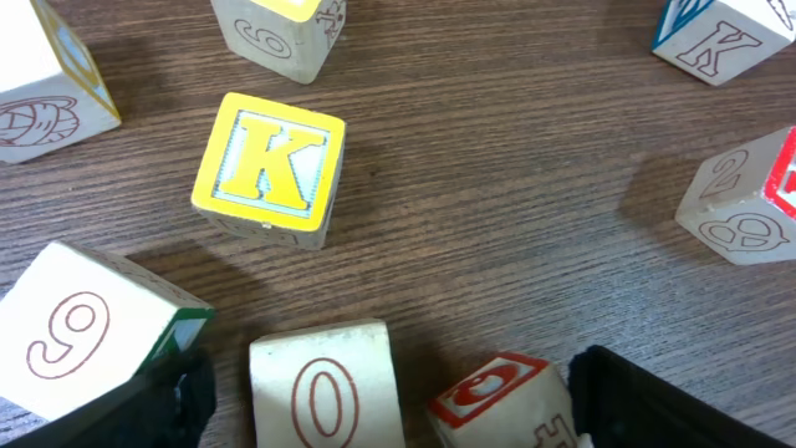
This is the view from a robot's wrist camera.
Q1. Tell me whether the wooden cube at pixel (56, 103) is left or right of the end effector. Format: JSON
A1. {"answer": "left"}

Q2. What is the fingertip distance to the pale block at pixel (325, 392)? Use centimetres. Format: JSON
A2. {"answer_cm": 1.7}

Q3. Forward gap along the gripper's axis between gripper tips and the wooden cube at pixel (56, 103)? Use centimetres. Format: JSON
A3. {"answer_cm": 3.3}

